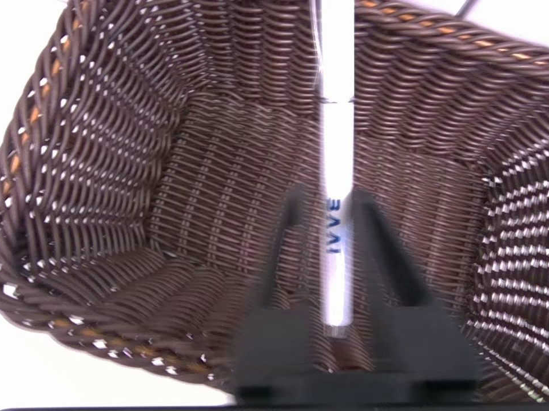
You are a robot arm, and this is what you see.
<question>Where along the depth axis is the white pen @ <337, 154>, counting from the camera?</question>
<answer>About 12.4 centimeters.</answer>
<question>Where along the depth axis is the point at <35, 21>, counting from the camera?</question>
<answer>About 30.1 centimeters.</answer>
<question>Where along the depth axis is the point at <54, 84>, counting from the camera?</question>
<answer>About 17.5 centimeters.</answer>
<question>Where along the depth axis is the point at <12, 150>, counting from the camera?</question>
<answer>About 16.8 centimeters.</answer>
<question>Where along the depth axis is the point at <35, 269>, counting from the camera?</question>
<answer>About 17.2 centimeters.</answer>
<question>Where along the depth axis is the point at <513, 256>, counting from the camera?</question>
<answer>About 22.9 centimeters.</answer>
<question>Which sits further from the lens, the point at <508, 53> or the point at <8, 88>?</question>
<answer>The point at <8, 88>.</answer>
